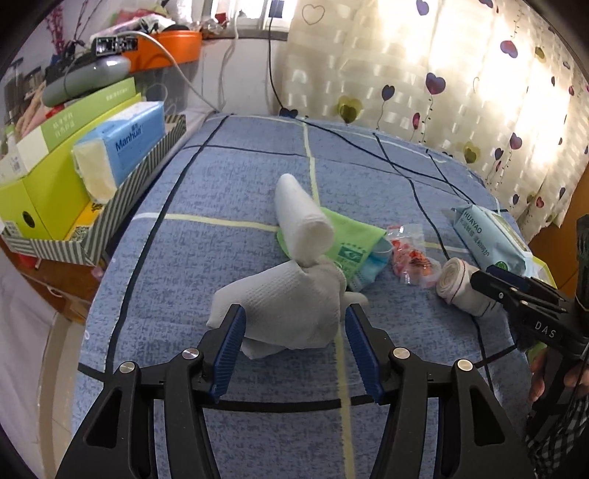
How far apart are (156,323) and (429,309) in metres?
0.23

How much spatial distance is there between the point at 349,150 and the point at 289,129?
0.12 metres

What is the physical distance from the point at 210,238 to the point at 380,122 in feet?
1.67

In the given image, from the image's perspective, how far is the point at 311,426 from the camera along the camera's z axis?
112 mm

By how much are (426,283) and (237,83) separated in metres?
0.58

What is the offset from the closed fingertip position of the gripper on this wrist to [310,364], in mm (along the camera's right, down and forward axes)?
(12, 43, 10)

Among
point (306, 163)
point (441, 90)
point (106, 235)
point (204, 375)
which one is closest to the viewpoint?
point (204, 375)

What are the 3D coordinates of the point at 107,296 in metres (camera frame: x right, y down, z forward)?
(-0.148, 0.037, 0.133)

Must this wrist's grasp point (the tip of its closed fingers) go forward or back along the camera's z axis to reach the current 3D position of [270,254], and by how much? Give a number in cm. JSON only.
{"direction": "forward", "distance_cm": 6.5}

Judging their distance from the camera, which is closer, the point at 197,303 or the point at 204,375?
the point at 204,375

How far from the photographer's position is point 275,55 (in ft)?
1.28

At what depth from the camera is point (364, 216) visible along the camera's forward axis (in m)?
0.26

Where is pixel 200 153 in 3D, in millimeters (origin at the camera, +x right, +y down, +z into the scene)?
(-131, -135, 279)

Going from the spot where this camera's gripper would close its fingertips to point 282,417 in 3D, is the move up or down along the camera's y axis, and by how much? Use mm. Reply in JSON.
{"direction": "down", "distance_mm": 70}

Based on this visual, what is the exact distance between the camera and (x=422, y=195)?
322 mm

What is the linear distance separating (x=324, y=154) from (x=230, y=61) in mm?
376

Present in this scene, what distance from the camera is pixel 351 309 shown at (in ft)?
0.36

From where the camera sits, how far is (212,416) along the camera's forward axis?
106 mm

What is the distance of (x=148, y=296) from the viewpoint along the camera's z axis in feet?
0.47

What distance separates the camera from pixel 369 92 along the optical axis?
0.41 metres

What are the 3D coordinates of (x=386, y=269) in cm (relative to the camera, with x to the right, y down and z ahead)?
(9.0, 1.9, 20.9)

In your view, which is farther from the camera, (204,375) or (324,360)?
(324,360)

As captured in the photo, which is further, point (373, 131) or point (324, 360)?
point (373, 131)

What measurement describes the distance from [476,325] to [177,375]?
0.27 m

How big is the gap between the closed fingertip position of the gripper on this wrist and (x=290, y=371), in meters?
0.05

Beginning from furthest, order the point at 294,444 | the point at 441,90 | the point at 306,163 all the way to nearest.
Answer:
the point at 441,90, the point at 306,163, the point at 294,444

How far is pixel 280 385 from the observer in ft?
0.42
